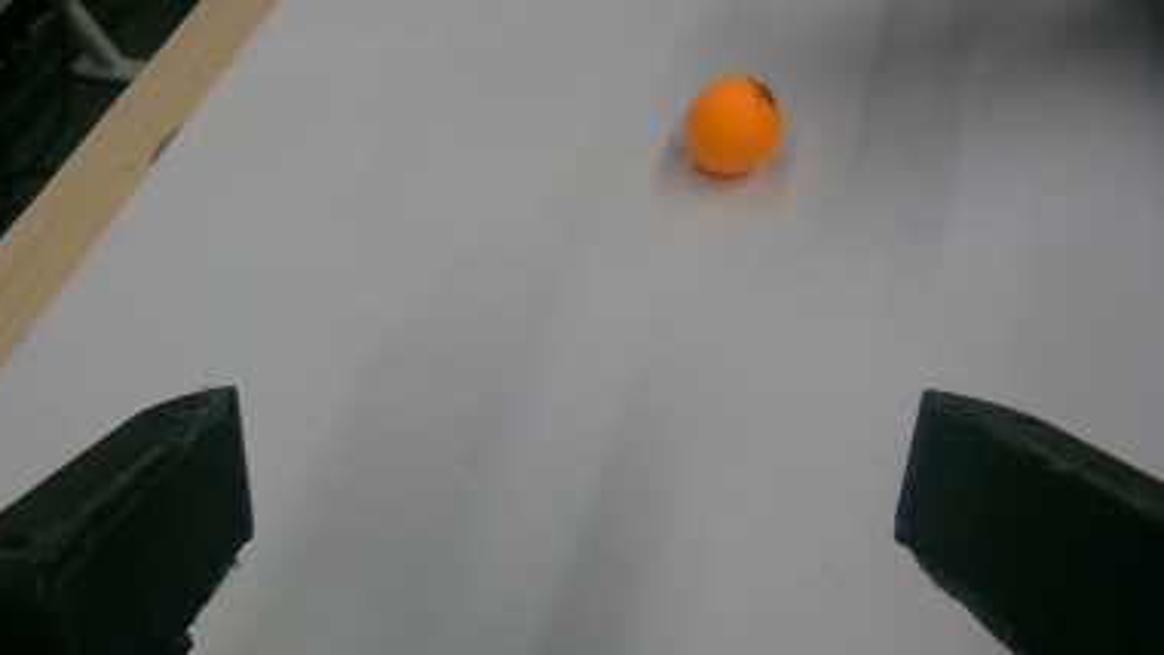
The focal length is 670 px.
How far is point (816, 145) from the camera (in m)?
0.303
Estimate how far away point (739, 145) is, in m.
0.275
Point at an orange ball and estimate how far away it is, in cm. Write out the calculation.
Pixel: (733, 114)
Endpoints: (691, 104), (773, 146)
Size in the image = √((773 − 691)² + (146 − 104)²) = 92 px
Real size ≈ 3.8 cm
Depth = focal length × real size ÷ size in the image = 670 × 3.8 ÷ 92 = 27.7 cm
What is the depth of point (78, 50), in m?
1.707
